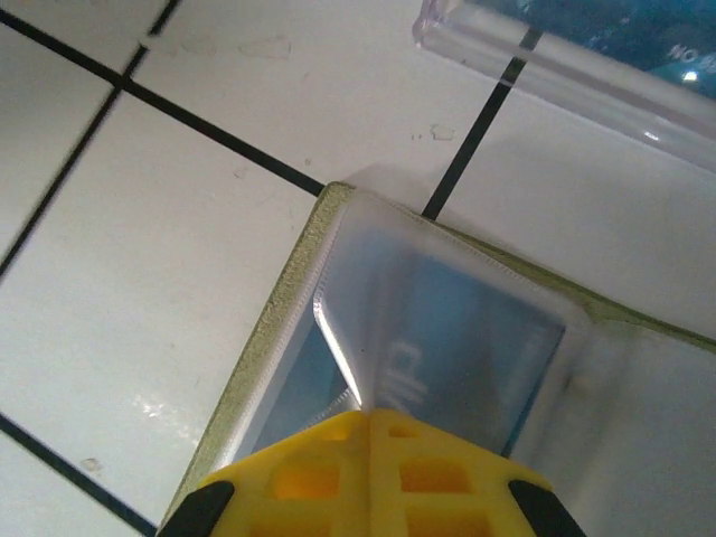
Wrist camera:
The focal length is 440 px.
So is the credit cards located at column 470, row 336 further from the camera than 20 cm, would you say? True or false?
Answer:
False.
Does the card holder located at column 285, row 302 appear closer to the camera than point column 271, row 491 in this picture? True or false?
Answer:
False.
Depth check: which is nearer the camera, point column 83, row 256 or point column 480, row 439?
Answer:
Point column 480, row 439.
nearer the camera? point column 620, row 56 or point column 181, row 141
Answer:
Point column 620, row 56.
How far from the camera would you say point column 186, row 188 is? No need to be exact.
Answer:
12 cm.
